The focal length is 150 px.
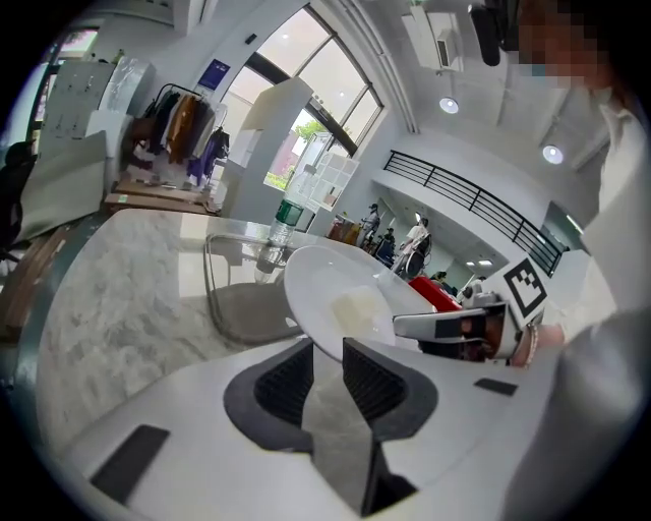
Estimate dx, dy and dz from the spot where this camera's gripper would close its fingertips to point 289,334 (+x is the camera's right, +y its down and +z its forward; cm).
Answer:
(-6.1, 4.7, 8.5)

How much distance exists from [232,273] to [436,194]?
5.112m

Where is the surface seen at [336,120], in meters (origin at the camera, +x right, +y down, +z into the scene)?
(0.207, -3.560, 3.071)

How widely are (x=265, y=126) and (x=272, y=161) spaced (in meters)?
0.356

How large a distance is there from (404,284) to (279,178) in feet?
13.360

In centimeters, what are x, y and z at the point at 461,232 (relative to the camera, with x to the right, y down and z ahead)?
(392.8, -84.2, 364.4)

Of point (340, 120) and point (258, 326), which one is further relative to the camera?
point (340, 120)

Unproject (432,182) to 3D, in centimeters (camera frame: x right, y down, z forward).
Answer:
(318.3, -238.6, 382.7)

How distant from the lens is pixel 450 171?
137.02 inches

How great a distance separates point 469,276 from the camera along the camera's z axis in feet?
18.016

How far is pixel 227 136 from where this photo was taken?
5.445ft

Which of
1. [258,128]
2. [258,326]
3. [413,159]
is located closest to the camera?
[258,326]

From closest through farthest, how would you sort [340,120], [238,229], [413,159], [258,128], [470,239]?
[238,229]
[258,128]
[340,120]
[470,239]
[413,159]

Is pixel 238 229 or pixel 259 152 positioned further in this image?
pixel 259 152

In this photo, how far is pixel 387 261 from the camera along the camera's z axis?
11.960 ft

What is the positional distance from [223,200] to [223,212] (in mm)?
169

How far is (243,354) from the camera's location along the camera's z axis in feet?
0.458

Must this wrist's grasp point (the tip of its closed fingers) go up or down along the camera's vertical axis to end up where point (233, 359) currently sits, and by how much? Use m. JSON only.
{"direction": "down", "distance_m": 0.050}

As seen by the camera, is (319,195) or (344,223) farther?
(344,223)

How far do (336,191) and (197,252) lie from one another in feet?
10.420

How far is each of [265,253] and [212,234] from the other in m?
0.126

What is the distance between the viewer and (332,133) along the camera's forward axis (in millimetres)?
3164

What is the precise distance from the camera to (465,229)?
10.819ft

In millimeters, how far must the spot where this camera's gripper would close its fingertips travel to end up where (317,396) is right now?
105

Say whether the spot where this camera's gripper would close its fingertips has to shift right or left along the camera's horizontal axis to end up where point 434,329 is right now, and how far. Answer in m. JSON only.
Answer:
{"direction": "right", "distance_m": 0.110}

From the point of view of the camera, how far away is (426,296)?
1415 millimetres

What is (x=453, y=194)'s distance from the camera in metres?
3.517
